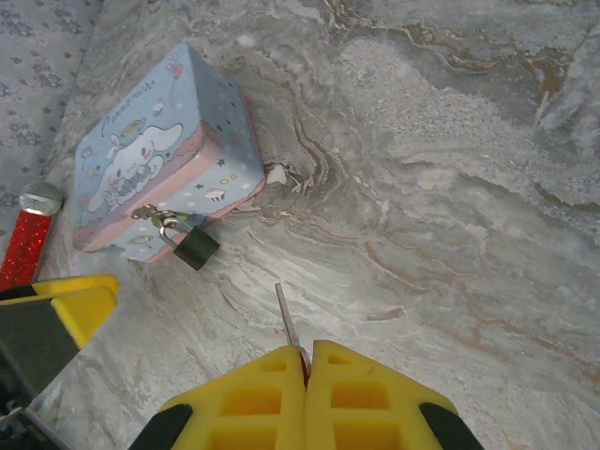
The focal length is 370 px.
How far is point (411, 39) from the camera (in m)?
0.273
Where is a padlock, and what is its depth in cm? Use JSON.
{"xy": [197, 247], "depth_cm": 30.7}
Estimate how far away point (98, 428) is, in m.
0.354
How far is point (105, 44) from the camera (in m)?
0.620
